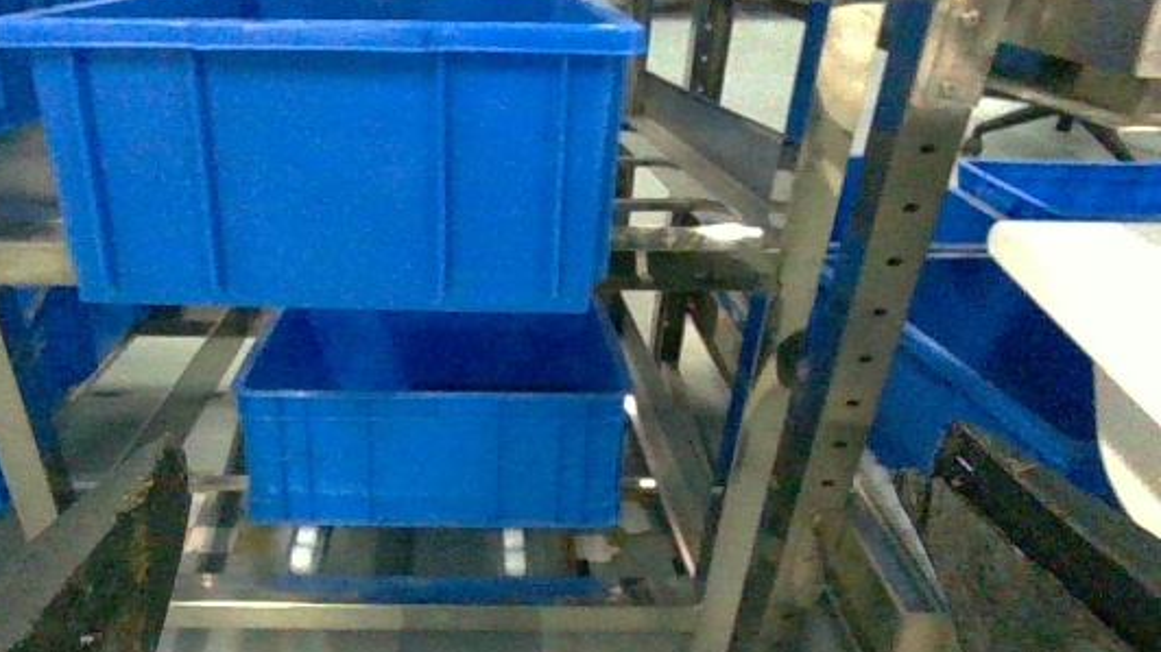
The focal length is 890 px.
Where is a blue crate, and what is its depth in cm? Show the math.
Pixel: (489, 445)
Edge pixels: (241, 418), (625, 418)
Size in pixels = 625 − 241 = 384 px
Physical size ≈ 40.5 cm
Distance from the camera = focal length × physical size ÷ size in pixels = 890 × 40.5 ÷ 384 = 93.9 cm
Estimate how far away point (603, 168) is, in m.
0.509
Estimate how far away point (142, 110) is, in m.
0.481
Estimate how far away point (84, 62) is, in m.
0.472
